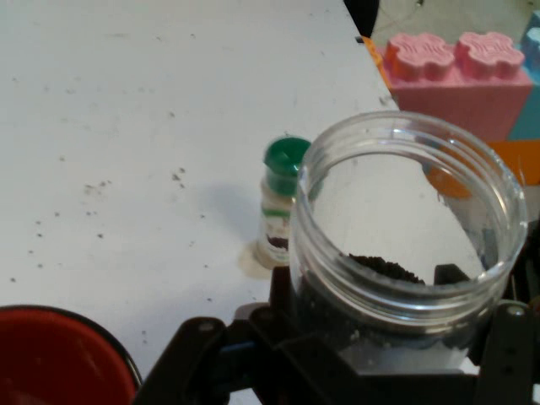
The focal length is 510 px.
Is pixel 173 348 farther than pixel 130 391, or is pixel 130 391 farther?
pixel 130 391

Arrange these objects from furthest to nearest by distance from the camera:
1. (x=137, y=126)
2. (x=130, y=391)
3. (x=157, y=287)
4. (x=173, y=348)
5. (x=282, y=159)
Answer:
(x=137, y=126)
(x=157, y=287)
(x=282, y=159)
(x=130, y=391)
(x=173, y=348)

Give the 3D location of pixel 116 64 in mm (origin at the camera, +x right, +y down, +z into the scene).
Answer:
(-171, -154, 574)

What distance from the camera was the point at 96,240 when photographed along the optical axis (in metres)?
0.40

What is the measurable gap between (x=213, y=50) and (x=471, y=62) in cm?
61.5

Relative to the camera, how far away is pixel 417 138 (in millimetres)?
172

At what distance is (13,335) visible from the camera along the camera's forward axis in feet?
0.96

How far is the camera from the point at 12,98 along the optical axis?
52.2 centimetres

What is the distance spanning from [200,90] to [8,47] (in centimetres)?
23.4

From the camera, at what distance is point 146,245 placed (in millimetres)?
402

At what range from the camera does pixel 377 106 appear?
21.28 inches

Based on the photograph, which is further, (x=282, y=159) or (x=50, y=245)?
(x=50, y=245)

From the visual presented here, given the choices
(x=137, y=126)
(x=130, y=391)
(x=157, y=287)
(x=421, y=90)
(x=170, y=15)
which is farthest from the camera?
(x=421, y=90)

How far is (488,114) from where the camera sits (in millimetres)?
1061

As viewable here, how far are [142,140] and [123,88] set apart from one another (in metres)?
0.09

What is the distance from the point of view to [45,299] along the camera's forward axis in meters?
0.36

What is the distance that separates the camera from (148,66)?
57.5cm

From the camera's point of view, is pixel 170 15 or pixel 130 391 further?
pixel 170 15

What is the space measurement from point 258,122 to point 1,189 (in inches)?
9.43

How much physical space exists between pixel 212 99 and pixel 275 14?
0.20 m

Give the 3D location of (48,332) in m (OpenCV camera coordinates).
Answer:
(-0.125, 0.074, 0.290)

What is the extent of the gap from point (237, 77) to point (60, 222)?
0.840 feet

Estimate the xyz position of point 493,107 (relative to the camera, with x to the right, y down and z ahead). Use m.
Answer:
(0.453, -0.193, 1.048)
